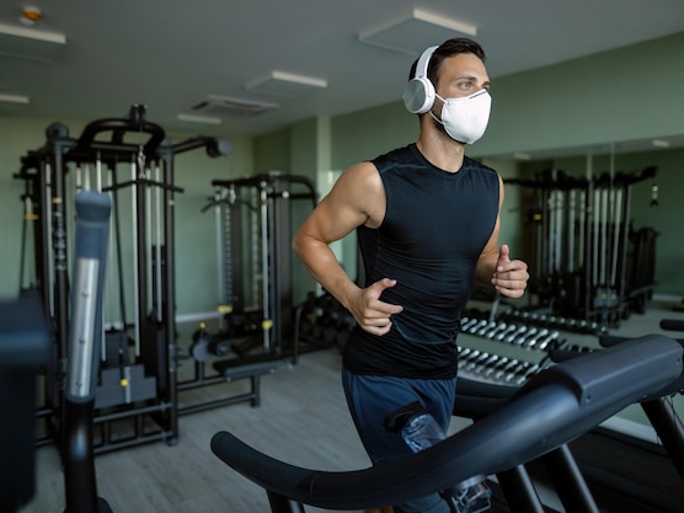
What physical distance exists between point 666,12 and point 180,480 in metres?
3.25

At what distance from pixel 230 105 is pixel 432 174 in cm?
404

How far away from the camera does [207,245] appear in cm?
675

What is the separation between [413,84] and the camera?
1.24 metres

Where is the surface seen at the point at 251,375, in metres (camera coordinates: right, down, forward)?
(-0.57, 0.75, 3.46)

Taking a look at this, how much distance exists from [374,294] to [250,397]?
2.79 metres

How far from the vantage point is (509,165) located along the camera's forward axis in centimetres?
410

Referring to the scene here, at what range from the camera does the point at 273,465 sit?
2.86ft

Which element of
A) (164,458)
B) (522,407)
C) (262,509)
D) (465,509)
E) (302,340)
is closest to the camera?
(522,407)

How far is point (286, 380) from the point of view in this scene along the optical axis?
13.7 ft

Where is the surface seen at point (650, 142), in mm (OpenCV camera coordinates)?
(1825, -678, 3238)

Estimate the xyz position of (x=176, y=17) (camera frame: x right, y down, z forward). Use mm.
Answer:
(-834, -1204, 2779)

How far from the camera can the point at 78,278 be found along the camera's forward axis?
0.57 meters

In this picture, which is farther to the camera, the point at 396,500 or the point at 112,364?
the point at 112,364

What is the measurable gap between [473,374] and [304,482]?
3.34 metres

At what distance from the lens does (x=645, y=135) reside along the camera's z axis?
318 cm

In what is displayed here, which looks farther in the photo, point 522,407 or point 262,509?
point 262,509

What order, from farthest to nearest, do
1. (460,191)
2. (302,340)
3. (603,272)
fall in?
(302,340), (603,272), (460,191)

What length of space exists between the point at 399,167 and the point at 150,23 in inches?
88.9

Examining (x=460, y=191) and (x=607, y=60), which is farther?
(x=607, y=60)

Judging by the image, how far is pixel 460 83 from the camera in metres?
1.23

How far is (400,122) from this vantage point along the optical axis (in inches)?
186

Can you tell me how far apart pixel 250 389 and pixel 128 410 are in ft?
3.56
